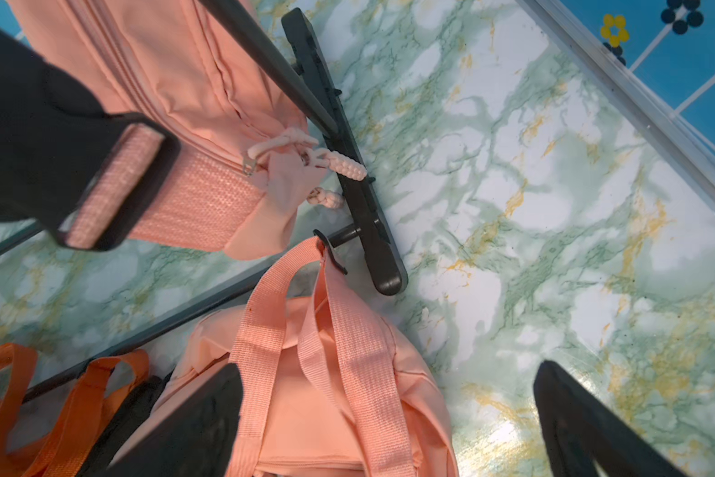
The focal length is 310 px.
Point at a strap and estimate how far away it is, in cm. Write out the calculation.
Location: (255, 354)
Edge pixels: (232, 349), (277, 363)
Size in pixels = √((277 − 232)² + (363 − 349)²) = 47 px
True size ≈ 3.8 cm
Depth = focal length × true size ÷ size in pixels = 310 × 3.8 ÷ 47 = 25.1 cm
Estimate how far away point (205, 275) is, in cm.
34.4
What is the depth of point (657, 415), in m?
0.236
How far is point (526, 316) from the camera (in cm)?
26.7
